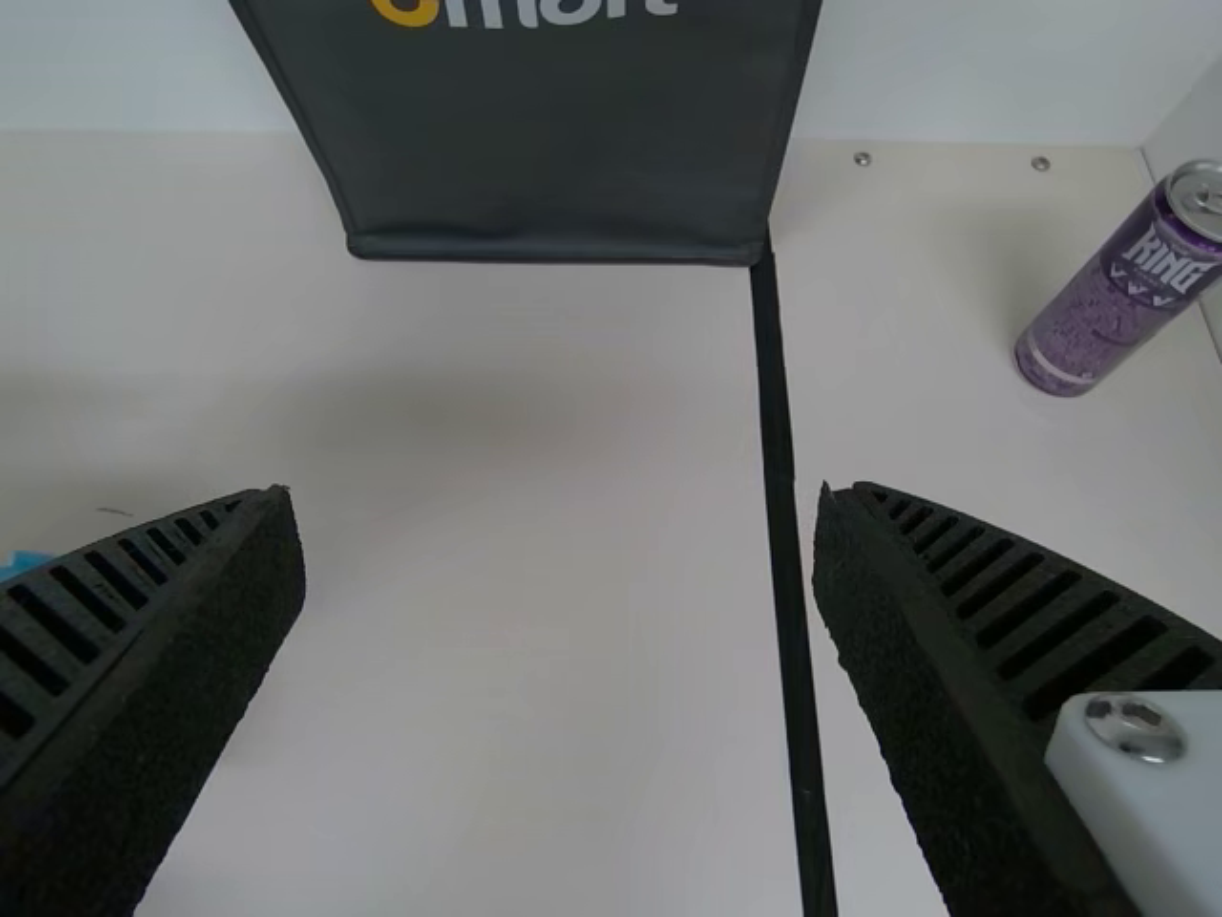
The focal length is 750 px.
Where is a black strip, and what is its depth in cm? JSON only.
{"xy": [816, 877], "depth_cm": 38.1}
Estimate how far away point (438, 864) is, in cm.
38.2
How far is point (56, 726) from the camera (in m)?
0.067
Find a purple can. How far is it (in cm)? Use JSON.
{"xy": [1159, 258], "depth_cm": 38.4}
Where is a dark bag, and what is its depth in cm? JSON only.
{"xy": [478, 128], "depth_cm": 44.1}
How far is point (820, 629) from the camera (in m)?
0.434
